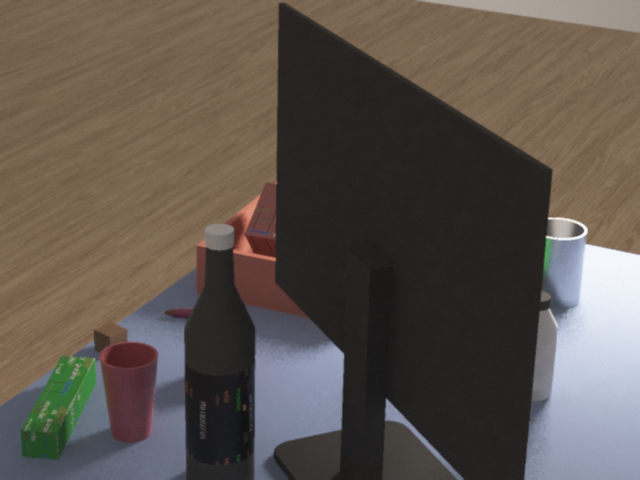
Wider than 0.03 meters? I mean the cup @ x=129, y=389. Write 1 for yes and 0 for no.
1
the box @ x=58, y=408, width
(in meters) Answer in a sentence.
Width-wise, the box @ x=58, y=408 comes in at 0.05 meters.
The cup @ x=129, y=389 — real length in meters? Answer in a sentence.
Measured along its longest side, the cup @ x=129, y=389 is about 0.12 meters.
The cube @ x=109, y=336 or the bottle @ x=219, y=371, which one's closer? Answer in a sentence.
Comparing how far the bottle @ x=219, y=371 and the cube @ x=109, y=336 are from the camera, the nearer is the bottle.
